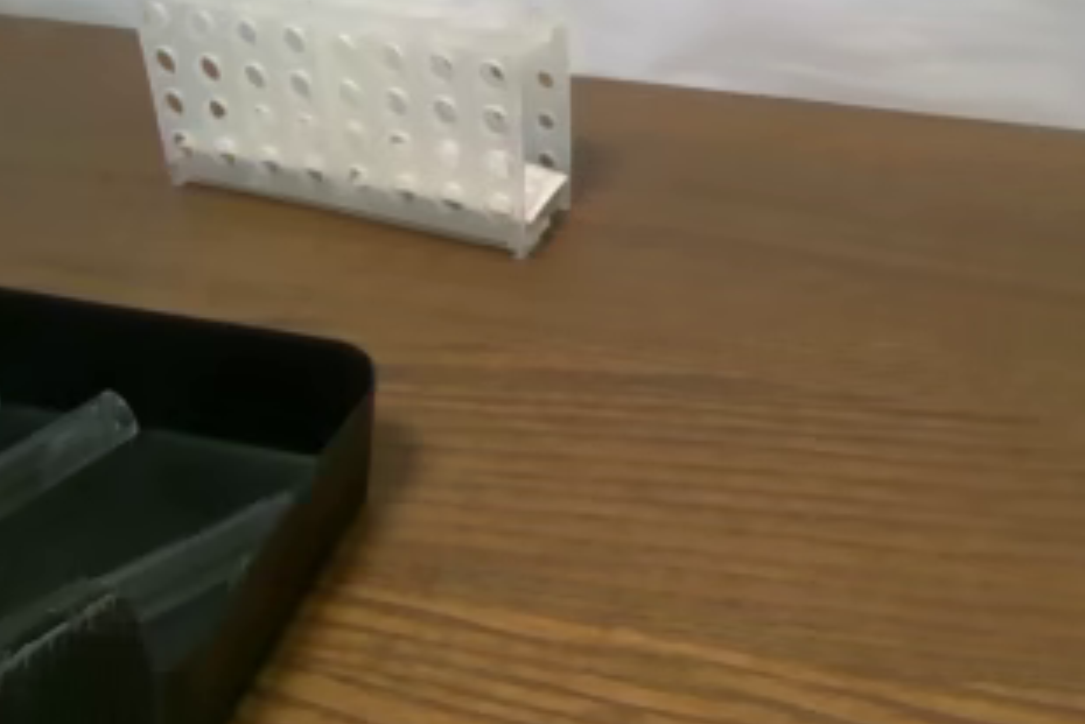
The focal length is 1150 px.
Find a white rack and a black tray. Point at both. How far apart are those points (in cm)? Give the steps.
White rack: pixel (358, 89), depth ≈ 46.5 cm
Black tray: pixel (250, 396), depth ≈ 36.0 cm
Gap across the image ≈ 11.7 cm
Depth gap = 46.5 - 36.0 = 10.5 cm
Distance = √(gap across the image² + depth gap²) = √(11.7² + 10.5²) = 15.7 cm
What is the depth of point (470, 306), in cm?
44.9
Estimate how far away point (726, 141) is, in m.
0.587
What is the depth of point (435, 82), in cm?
45.4
